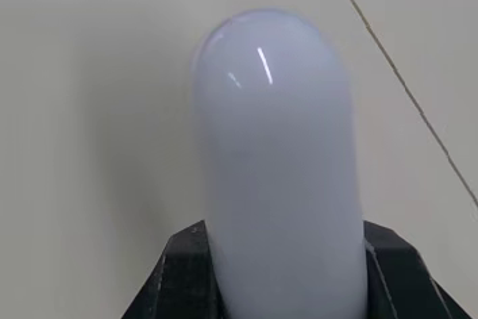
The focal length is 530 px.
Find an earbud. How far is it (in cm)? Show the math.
Location: (273, 100)
Edges: (207, 203), (357, 189)
Apparent size = sqrt((357 - 207)^2 + (203 - 189)^2) = 151 px
Physical size ≈ 2.0 cm
Depth = focal length * physical size / apparent size = 530 * 2.0 / 151 = 7.0 cm
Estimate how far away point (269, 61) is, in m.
0.066
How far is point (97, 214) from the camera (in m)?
0.201
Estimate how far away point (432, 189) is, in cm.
24.9
